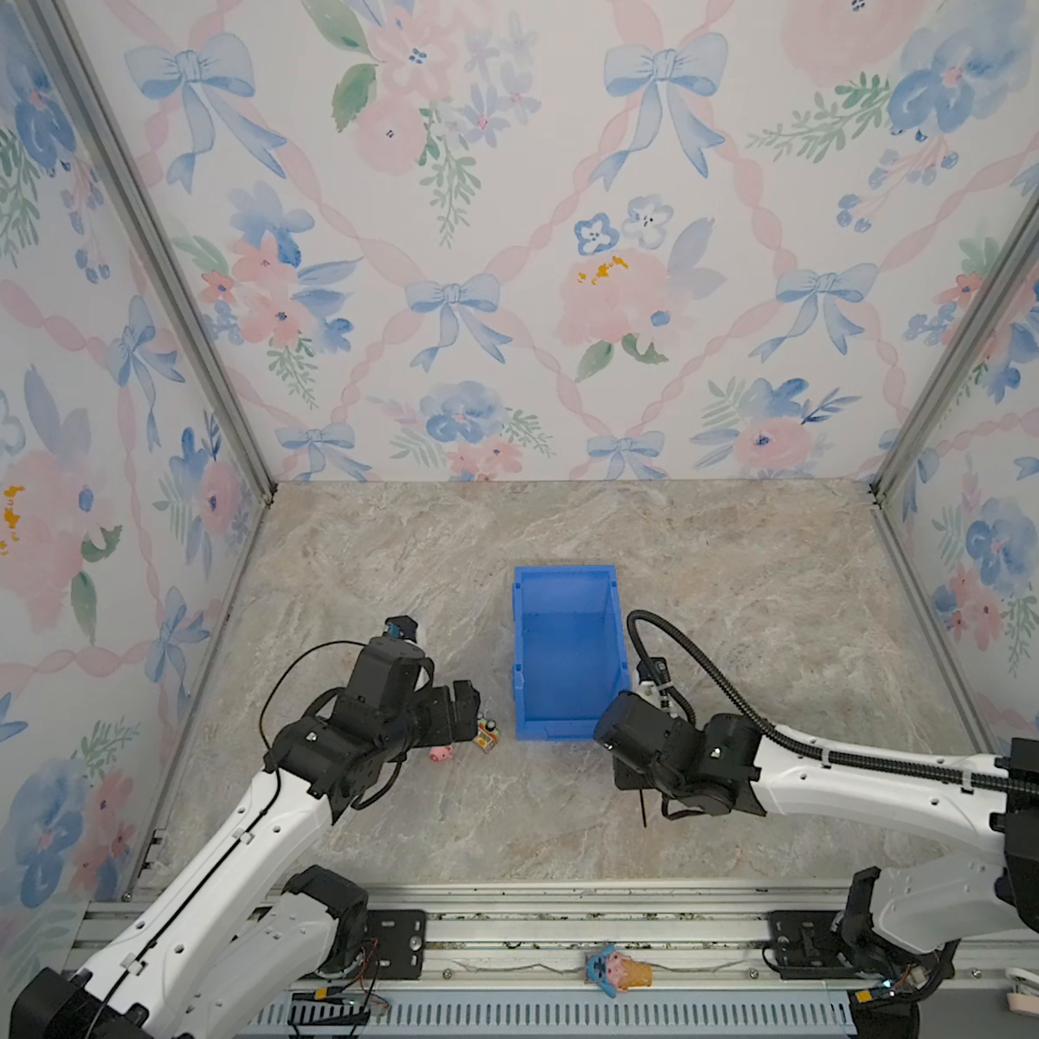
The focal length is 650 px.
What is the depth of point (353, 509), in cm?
119.2
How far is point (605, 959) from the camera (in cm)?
72.2
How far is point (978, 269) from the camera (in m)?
0.93
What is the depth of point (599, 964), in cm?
71.5
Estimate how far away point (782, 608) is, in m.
1.06
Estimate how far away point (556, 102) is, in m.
0.79
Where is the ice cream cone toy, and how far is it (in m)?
(612, 971), 0.713 m
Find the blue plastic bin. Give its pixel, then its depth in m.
(568, 622), 1.031 m
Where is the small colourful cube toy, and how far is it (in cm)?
(487, 737), 89.4 cm
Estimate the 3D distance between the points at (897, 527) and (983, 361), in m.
0.34
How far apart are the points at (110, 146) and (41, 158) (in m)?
0.10
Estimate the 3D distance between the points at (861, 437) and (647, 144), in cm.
64.9
